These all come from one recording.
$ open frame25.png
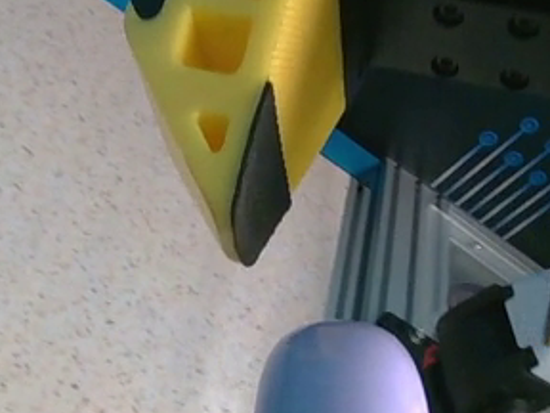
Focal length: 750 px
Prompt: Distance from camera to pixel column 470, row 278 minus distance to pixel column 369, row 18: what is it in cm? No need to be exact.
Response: 59 centimetres

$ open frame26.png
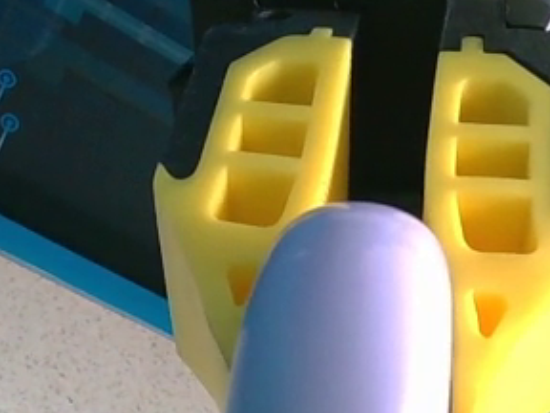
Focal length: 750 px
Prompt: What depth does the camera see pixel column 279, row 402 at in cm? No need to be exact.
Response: 6 centimetres

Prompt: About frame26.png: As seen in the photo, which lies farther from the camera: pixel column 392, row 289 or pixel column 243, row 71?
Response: pixel column 243, row 71

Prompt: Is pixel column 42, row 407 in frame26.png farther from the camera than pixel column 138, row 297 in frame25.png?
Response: yes

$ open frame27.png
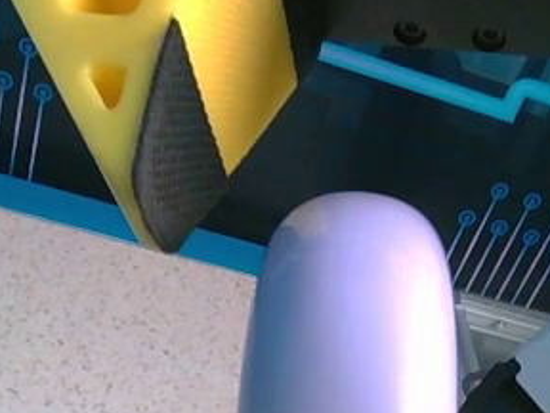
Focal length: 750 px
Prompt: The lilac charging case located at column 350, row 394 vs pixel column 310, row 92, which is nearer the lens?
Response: the lilac charging case located at column 350, row 394

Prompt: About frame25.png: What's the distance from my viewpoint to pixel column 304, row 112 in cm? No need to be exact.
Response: 13 centimetres

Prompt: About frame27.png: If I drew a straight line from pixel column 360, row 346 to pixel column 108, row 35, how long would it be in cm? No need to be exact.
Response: 5 centimetres

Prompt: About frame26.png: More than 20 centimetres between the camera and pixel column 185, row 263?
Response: no

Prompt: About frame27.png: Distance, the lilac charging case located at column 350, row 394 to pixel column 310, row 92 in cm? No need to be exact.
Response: 64 centimetres

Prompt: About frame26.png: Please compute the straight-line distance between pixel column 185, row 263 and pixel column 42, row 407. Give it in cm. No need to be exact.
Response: 54 centimetres

